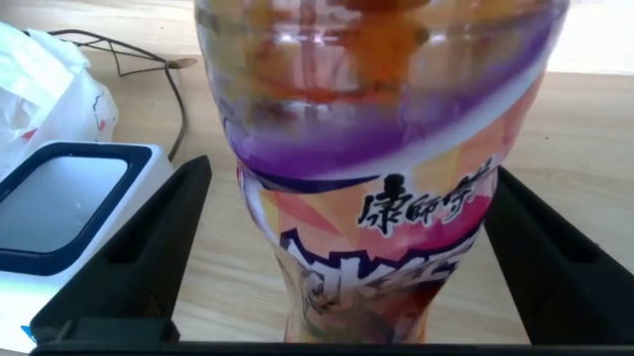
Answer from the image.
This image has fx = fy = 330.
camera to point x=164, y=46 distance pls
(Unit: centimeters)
57.2 centimeters.

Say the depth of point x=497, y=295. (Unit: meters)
0.191 meters.

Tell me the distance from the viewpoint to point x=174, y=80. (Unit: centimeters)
47.8 centimeters.

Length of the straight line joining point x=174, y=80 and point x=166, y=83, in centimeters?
1.2 centimeters.

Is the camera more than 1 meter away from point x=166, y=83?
No.

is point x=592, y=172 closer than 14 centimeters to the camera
No.

